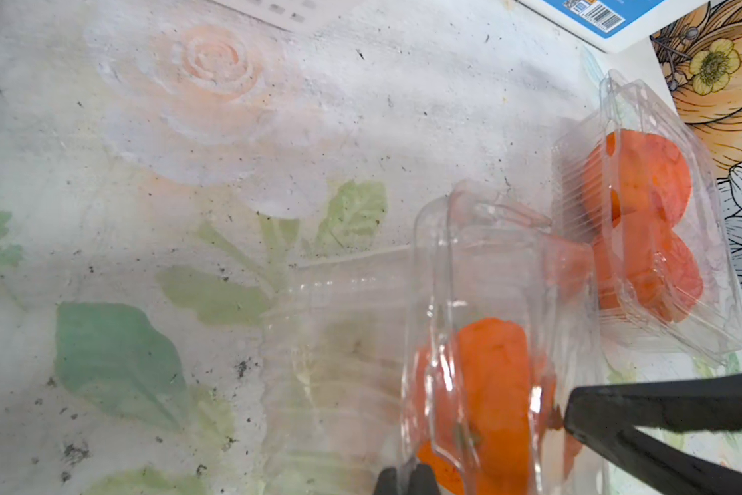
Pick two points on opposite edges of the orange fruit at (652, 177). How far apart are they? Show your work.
Physical span ≈ 7.6 cm
Edges: (582, 179), (691, 176)
Span in the image = √((691 − 582)² + (179 − 176)²) = 109 px
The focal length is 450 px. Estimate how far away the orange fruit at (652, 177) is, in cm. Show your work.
Depth = focal length × physical span / span in the image = 450 × 7.6 / 109 = 31.4 cm
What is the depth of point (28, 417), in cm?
13.3
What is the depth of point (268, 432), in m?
0.171
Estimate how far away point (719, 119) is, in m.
0.582
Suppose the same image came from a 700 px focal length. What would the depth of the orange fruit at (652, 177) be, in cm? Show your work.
Depth = focal length × physical span / span in the image = 700 × 7.6 / 109 = 48.8 cm
